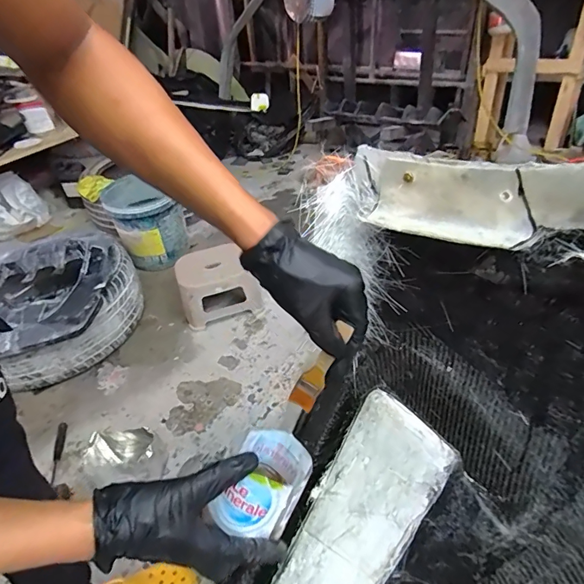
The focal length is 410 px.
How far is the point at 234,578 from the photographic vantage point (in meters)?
0.51

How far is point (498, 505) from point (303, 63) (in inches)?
107.91

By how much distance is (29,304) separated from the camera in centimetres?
123.1

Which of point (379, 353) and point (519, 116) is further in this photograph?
point (519, 116)

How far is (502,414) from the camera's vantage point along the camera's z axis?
410 mm

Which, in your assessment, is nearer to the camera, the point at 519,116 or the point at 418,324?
the point at 418,324

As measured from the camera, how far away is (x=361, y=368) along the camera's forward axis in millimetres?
506

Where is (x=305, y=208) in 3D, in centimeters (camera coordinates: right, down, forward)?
(1.4, -8.8, 43.1)

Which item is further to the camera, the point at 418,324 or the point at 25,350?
the point at 25,350

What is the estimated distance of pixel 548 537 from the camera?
0.38 m

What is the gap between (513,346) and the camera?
0.40m

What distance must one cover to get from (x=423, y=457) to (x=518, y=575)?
134mm

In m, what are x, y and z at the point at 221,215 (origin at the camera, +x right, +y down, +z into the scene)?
(-0.062, -0.067, 0.359)

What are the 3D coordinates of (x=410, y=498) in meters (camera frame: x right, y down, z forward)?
(0.117, 0.203, 0.405)

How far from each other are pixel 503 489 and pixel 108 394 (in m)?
1.12

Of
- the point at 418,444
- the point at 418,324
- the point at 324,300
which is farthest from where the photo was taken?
the point at 418,324

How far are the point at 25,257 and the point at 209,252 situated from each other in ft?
2.09

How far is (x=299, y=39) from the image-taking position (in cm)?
252.5

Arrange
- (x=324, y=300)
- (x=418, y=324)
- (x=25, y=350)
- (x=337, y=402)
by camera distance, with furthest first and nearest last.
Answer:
(x=25, y=350), (x=337, y=402), (x=418, y=324), (x=324, y=300)

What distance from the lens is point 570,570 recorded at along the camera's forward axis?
37.3 centimetres

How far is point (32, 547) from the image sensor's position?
287 millimetres

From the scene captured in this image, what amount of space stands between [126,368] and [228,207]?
3.608 feet

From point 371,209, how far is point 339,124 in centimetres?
196.1
